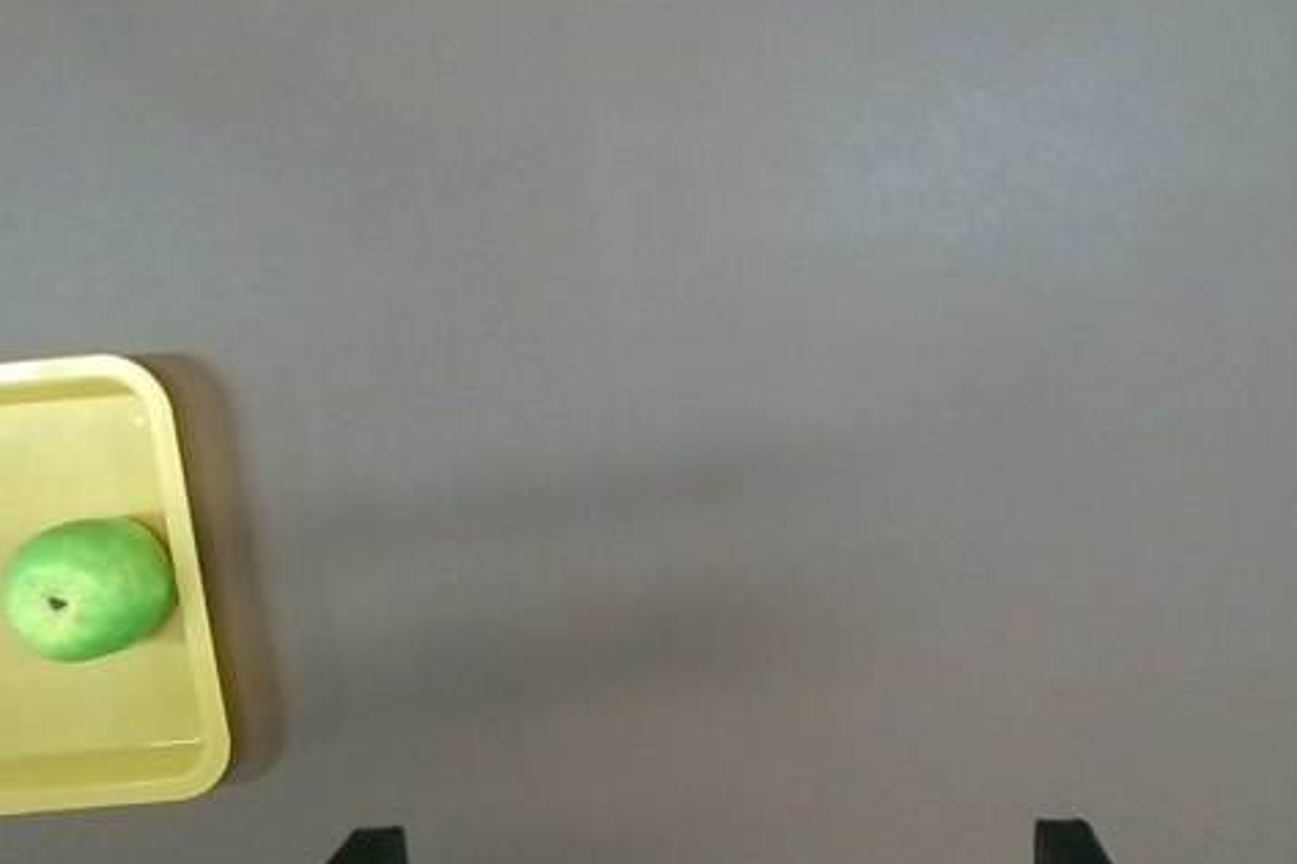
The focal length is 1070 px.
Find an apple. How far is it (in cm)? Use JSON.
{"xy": [91, 588], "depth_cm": 55.8}
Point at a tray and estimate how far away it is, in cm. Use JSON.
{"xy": [75, 769], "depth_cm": 63.5}
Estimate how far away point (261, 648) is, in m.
0.636
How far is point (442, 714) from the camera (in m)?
0.640
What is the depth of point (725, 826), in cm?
64.6
